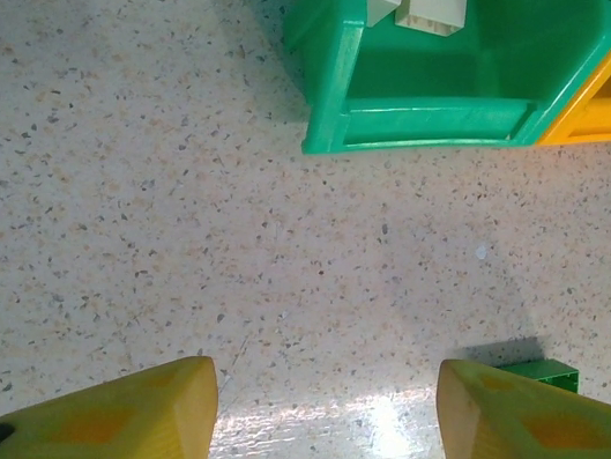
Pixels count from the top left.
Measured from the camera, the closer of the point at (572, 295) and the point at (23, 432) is the point at (23, 432).
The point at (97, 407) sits 72 millimeters from the camera.
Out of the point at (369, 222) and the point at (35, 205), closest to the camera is the point at (35, 205).
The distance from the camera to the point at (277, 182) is 220 millimeters.
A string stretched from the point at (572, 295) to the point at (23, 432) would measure 300 millimeters.
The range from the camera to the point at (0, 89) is 184 millimeters.
